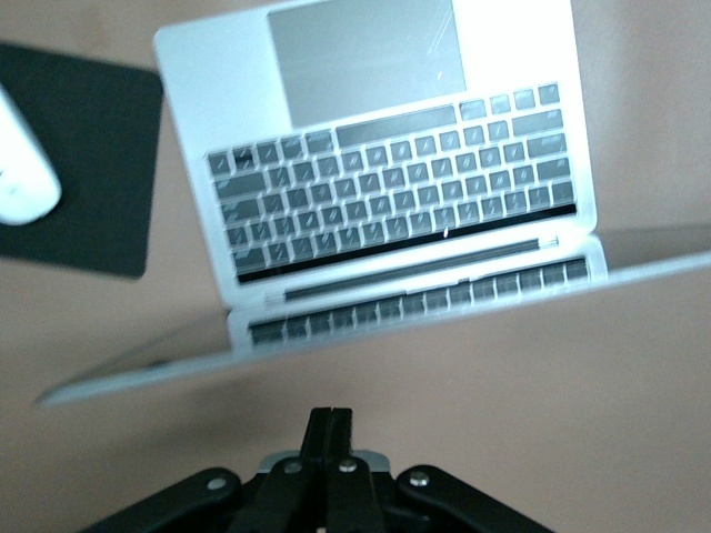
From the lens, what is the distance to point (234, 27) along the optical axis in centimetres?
31.0

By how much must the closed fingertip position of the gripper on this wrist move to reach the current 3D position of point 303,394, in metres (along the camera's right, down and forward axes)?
(-0.035, 0.040, 0.193)

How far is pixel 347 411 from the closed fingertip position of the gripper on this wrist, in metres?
0.014

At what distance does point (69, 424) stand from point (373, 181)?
1.062 feet

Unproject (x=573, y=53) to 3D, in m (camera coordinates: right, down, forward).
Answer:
(0.159, -0.162, 0.317)

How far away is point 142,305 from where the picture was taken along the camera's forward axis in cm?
34.5

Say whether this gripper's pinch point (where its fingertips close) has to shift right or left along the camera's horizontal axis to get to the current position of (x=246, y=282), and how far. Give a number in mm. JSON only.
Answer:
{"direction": "left", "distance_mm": 79}

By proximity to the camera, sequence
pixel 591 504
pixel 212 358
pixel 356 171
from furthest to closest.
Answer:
pixel 591 504 > pixel 212 358 > pixel 356 171

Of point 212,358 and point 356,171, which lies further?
point 212,358

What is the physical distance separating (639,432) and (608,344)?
0.280 ft

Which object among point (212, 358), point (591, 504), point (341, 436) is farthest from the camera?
point (591, 504)

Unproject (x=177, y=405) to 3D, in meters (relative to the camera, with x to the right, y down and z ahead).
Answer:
(-0.152, 0.112, 0.357)

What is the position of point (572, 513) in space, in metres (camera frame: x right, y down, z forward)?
(0.189, 0.214, 0.377)

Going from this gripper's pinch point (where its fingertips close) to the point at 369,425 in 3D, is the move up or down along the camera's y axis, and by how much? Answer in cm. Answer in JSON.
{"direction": "down", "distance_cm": 6.8}

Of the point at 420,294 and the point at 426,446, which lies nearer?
the point at 420,294

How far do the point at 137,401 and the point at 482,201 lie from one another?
325 mm

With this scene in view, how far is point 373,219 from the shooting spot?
0.332 m

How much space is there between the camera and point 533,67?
31.8 centimetres

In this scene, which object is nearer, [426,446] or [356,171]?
[356,171]

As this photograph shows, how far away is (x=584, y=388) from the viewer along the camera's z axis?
0.360 metres

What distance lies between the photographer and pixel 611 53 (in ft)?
1.055

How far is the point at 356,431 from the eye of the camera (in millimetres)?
363

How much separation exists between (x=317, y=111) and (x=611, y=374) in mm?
321

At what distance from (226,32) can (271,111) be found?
0.210 feet

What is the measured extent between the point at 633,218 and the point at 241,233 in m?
0.310

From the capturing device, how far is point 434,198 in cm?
33.1

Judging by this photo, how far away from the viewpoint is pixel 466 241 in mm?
336
